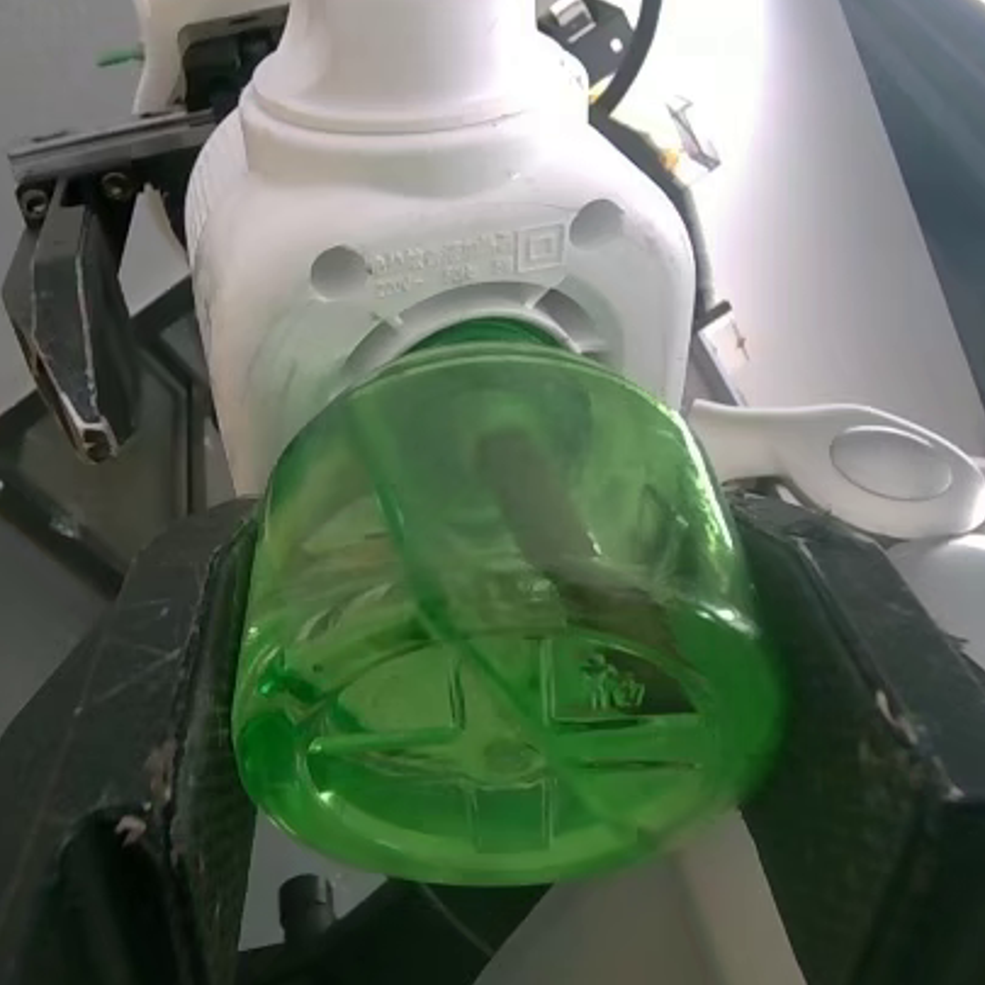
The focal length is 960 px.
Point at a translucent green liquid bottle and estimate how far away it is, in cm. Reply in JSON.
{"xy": [509, 677], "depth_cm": 7.0}
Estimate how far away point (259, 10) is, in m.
0.173
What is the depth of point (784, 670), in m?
0.073
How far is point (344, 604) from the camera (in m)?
0.070
